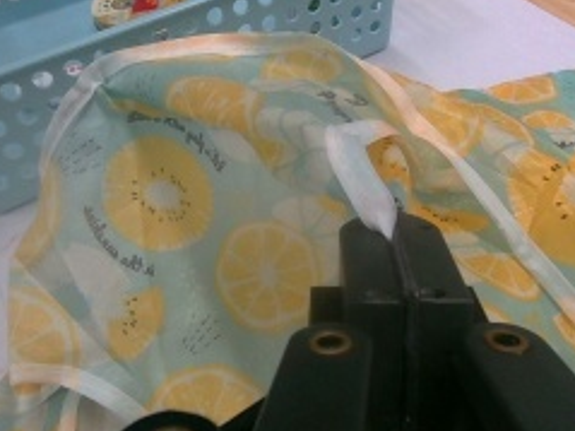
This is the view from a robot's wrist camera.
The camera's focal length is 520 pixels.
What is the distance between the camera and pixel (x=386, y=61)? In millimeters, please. around 353 millimetres
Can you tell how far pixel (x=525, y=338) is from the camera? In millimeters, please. around 70 millimetres
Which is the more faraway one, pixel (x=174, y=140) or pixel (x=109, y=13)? pixel (x=109, y=13)
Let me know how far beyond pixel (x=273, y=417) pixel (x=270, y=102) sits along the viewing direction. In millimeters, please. around 106 millimetres
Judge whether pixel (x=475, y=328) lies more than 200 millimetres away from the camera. nope
